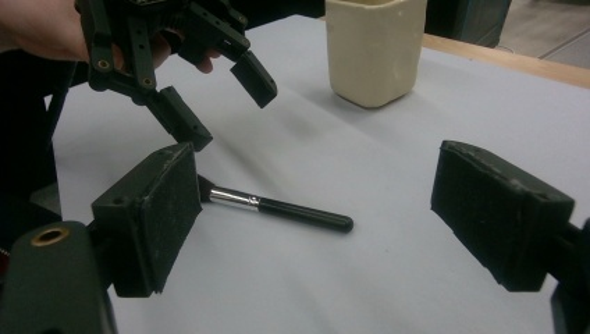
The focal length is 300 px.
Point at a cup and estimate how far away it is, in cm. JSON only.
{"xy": [373, 27], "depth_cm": 27.7}
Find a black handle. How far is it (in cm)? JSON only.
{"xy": [330, 220], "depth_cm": 21.9}
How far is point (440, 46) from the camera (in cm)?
49.4
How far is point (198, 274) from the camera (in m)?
0.209
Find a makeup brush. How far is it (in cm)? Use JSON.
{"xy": [216, 194], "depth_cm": 25.3}
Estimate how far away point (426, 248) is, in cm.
20.0
